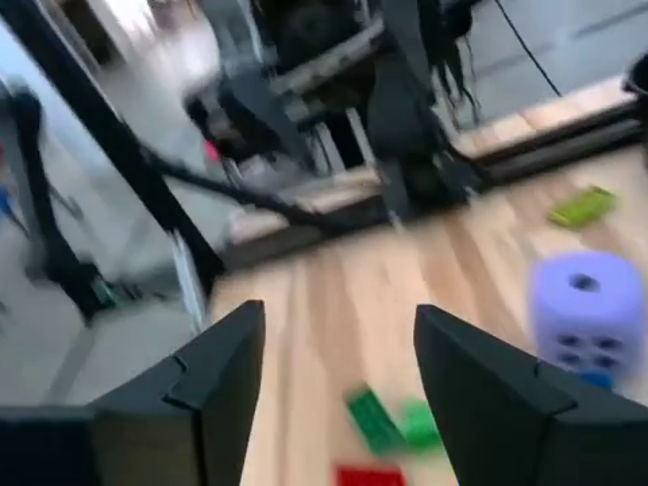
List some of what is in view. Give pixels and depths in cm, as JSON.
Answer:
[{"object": "purple die", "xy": [586, 317], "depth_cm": 35.2}]

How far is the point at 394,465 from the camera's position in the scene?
15.61 inches

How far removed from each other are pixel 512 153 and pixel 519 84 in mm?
2189

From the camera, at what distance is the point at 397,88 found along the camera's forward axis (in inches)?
21.49

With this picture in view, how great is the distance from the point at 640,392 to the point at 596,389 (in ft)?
1.287

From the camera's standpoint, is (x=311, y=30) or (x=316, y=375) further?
(x=316, y=375)

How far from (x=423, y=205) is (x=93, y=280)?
57.7 centimetres

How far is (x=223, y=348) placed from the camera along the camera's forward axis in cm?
7.6

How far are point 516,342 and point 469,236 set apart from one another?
0.553ft

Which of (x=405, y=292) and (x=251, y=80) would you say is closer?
(x=251, y=80)

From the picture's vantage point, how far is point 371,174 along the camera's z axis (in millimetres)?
748

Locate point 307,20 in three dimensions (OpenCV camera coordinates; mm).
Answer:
(-11, -145, 285)

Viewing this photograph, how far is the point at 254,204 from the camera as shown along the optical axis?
24.80 inches

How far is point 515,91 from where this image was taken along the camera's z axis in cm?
249.4

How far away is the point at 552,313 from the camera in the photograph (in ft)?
1.205

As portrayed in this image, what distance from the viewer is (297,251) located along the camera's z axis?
0.689 meters

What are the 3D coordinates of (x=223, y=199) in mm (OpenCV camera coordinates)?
(-145, -63, 624)

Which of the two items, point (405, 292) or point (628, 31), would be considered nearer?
point (405, 292)
